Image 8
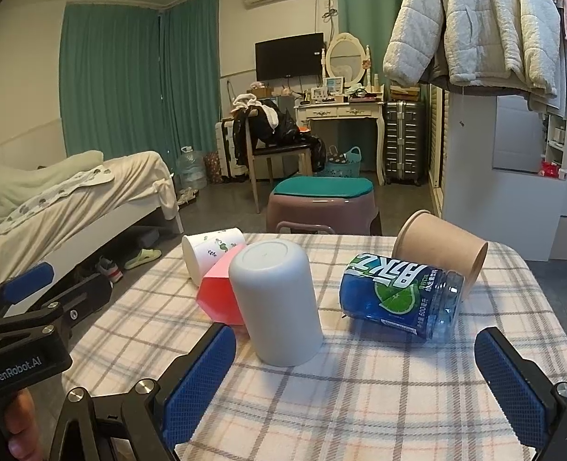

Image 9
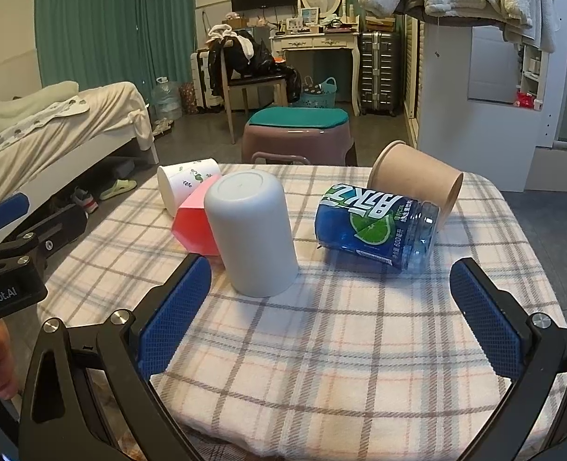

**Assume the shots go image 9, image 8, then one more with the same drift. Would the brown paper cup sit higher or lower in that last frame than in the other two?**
lower

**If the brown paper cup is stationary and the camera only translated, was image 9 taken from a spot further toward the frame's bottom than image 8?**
yes

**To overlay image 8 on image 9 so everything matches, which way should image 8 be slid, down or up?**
up

